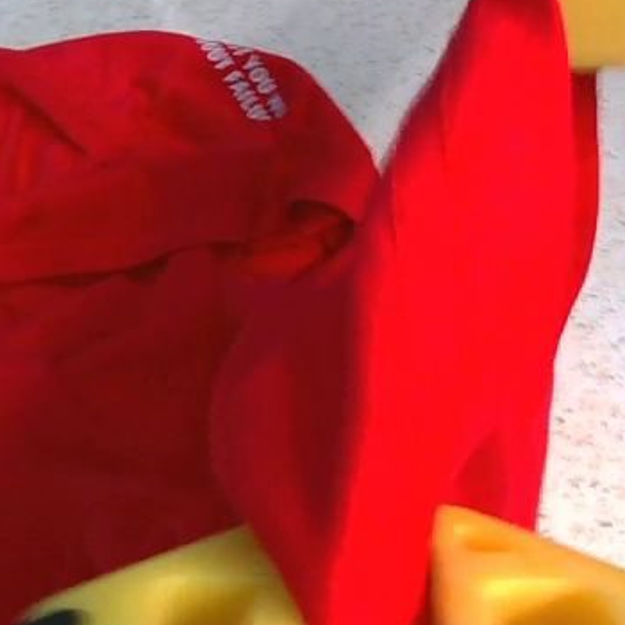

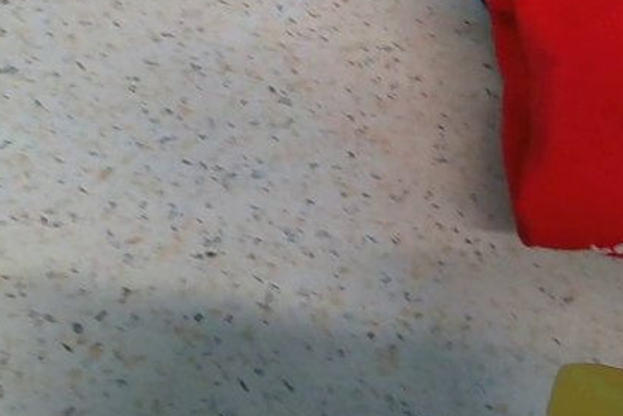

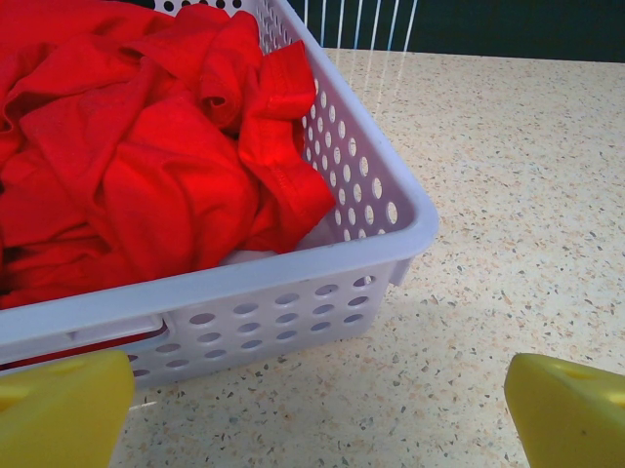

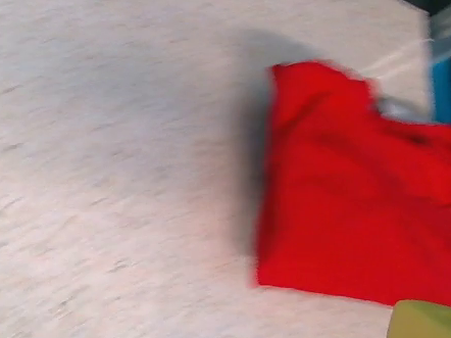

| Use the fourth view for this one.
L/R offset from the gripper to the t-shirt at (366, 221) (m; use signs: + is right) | +0.116 |
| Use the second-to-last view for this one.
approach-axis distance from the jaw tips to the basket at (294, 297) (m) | 0.044 |
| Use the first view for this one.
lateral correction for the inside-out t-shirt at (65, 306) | left |
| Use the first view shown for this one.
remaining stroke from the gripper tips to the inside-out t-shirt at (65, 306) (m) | 0.175 |
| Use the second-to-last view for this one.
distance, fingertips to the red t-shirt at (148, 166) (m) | 0.124 |
